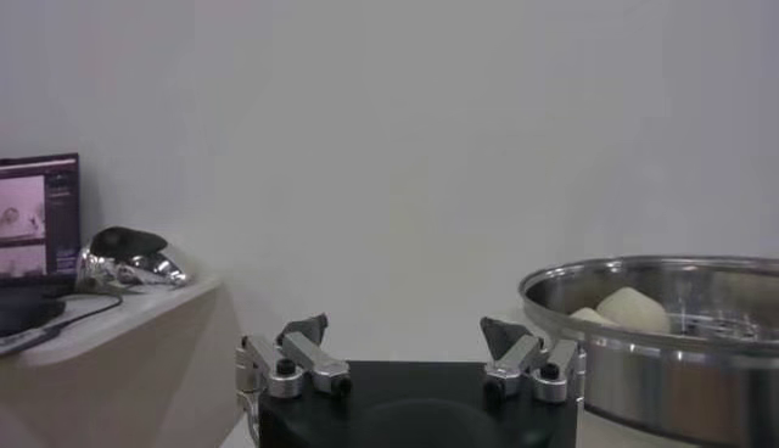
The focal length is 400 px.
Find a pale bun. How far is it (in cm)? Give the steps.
Position in the image: (634, 308)
Opposite edges: (607, 297), (670, 329)
Size in pixels = √((670 − 607)² + (329 − 297)²) = 71 px
Real size ≈ 7.7 cm
Depth = focal length × real size / size in pixels = 400 × 7.7 / 71 = 43.4 cm
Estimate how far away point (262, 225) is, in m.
0.77
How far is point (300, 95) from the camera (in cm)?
75.2
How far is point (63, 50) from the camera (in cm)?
80.3
